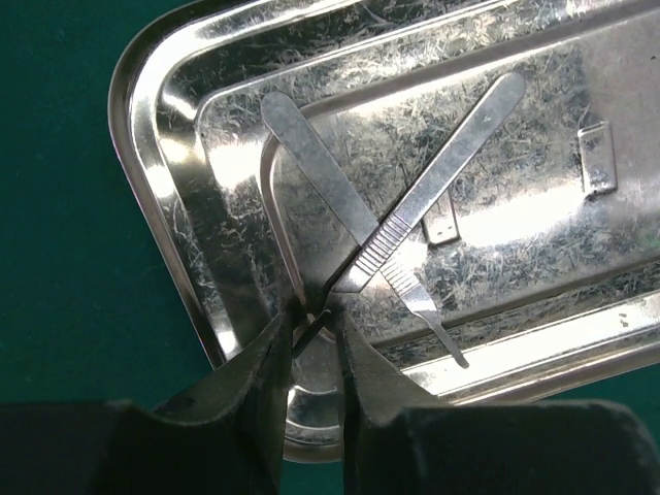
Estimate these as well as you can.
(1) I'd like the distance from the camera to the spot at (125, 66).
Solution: The spot at (125, 66) has a depth from the camera of 4.8 in.
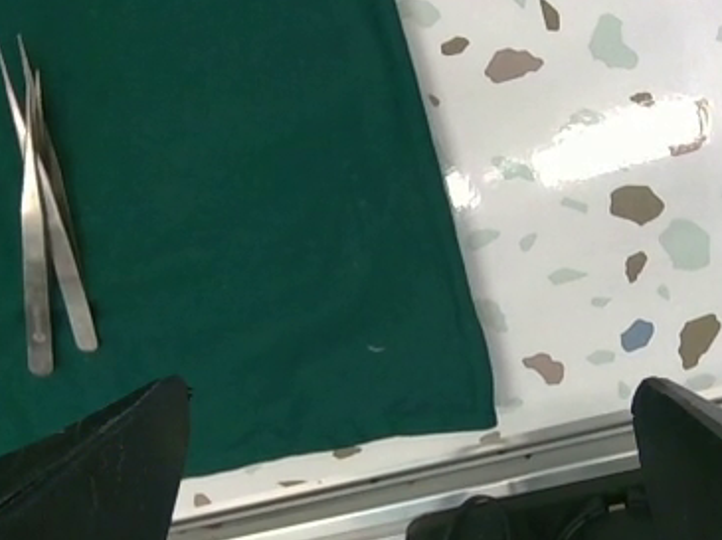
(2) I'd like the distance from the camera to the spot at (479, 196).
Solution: The spot at (479, 196) has a depth from the camera of 12.2 in.
